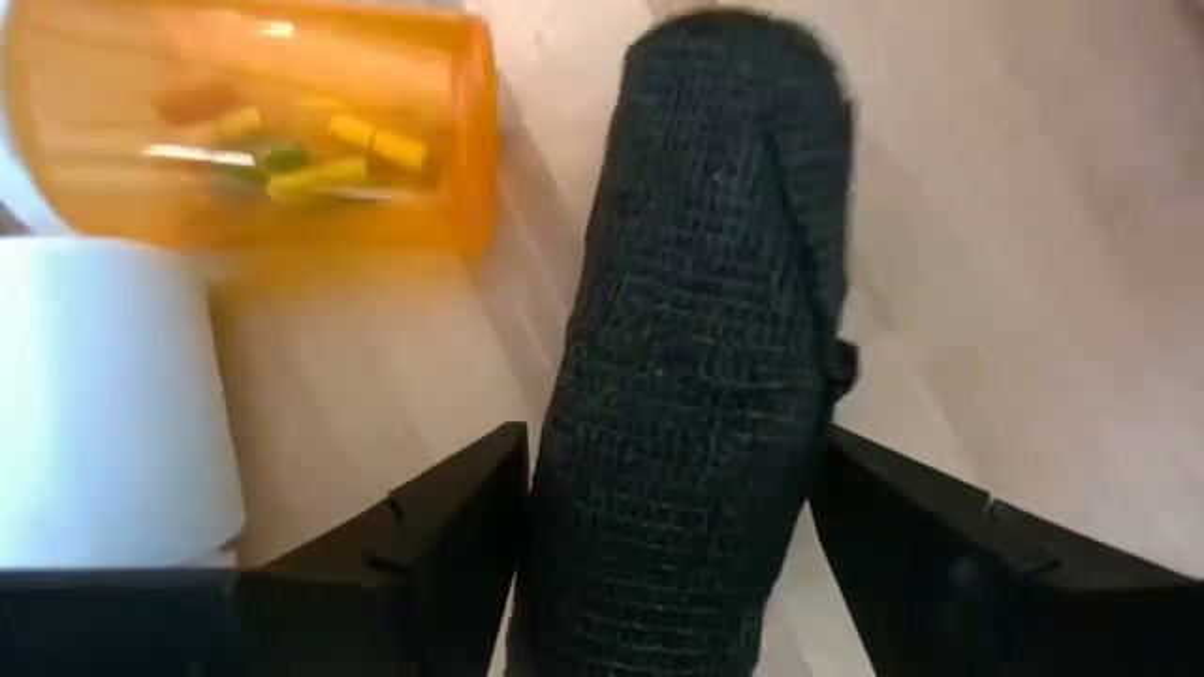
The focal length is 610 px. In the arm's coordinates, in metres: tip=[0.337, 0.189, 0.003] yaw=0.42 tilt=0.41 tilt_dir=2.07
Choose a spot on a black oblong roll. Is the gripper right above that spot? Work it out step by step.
Black oblong roll: at (687, 377)
Spot straight below the gripper: (664, 443)
Gap right in the picture ≈ 0.001 m
Gap up in the picture ≈ 0.013 m
Picture right, in the arm's axes = (cos(yaw), sin(yaw)) = (cos(0.42), sin(0.42)) = (0.913, 0.408)
Picture up, in the arm's axes = (-sin(yaw), cos(yaw)) = (-0.408, 0.913)
Move = gap right · picture right + gap up · picture up = 0.001 · (0.913, 0.408) + 0.013 · (-0.408, 0.913) = (-0.004, 0.012) m
Target = tip + move = (0.337, 0.189) + (-0.004, 0.012) = (0.333, 0.201) m
Length of the move = √((-0.004)² + 0.012²) = 0.013 m
Lined up (within 0.02 m)? 0.013 < 0.02, so yes
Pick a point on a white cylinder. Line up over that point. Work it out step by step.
White cylinder: at (104, 407)
Spot straight below the gripper: (664, 443)
Gap right in the picture ≈ -0.084 m
Gap up in the picture ≈ 0.008 m
Picture right, in the arm's axes = (cos(yaw), sin(yaw)) = (cos(0.42), sin(0.42)) = (0.913, 0.408)
Picture up, in the arm's axes = (-sin(yaw), cos(yaw)) = (-0.408, 0.913)
Move = gap right · picture right + gap up · picture up = -0.084 · (0.913, 0.408) + 0.008 · (-0.408, 0.913) = (-0.080, -0.027) m
Target = tip + move = (0.337, 0.189) + (-0.080, -0.027) = (0.257, 0.162) m
Length of the move = √((-0.080)² + (-0.027)²) = 0.084 m
Lined up to begin with (within 0.02 m)? 0.084 ≥ 0.02, so no
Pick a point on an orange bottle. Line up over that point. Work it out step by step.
Orange bottle: at (247, 123)
Spot straight below the gripper: (664, 443)
Gap right in the picture ≈ -0.066 m
Gap up in the picture ≈ 0.051 m
Picture right, in the arm's axes = (cos(yaw), sin(yaw)) = (cos(0.42), sin(0.42)) = (0.913, 0.408)
Picture up, in the arm's axes = (-sin(yaw), cos(yaw)) = (-0.408, 0.913)
Move = gap right · picture right + gap up · picture up = -0.066 · (0.913, 0.408) + 0.051 · (-0.408, 0.913) = (-0.081, 0.020) m
Target = tip + move = (0.337, 0.189) + (-0.081, 0.020) = (0.256, 0.209) m
Length of the move = √((-0.081)² + 0.020²) = 0.083 m
Lined up to begin with (within 0.02 m)? 0.083 ≥ 0.02, so no
